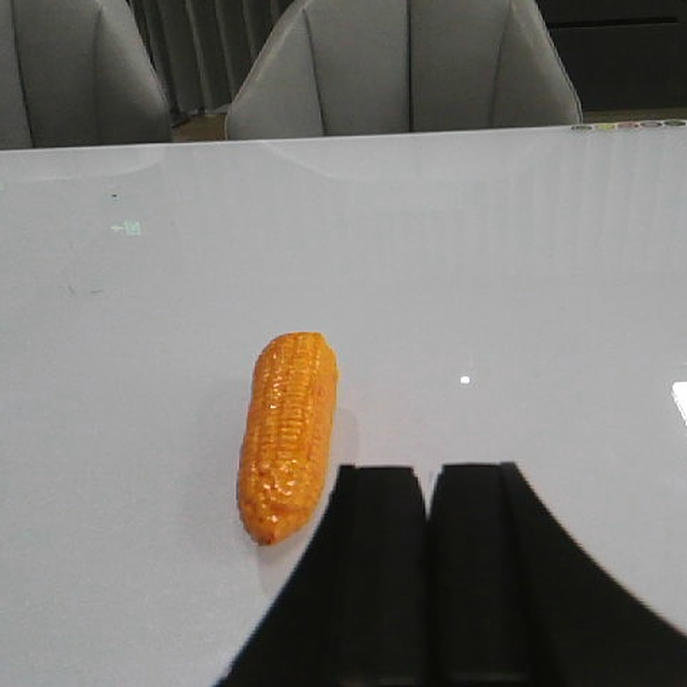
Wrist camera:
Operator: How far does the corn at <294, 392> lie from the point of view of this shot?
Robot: 34.4 centimetres.
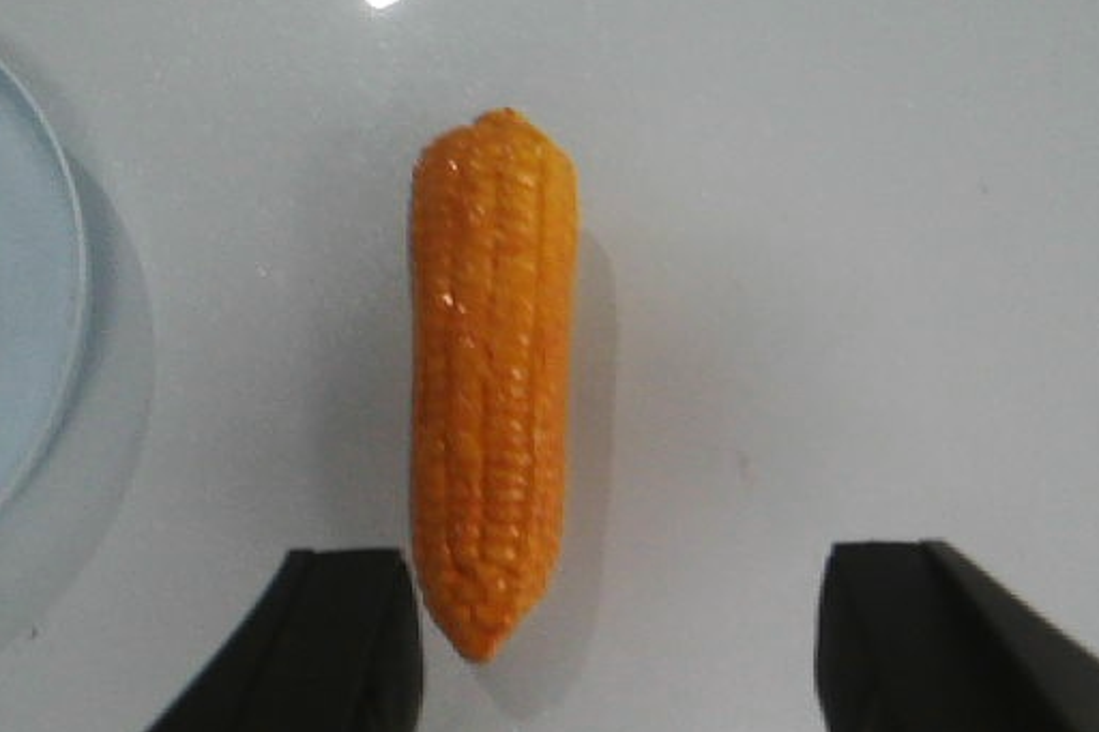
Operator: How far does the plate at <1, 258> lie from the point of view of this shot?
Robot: 31.0 centimetres.
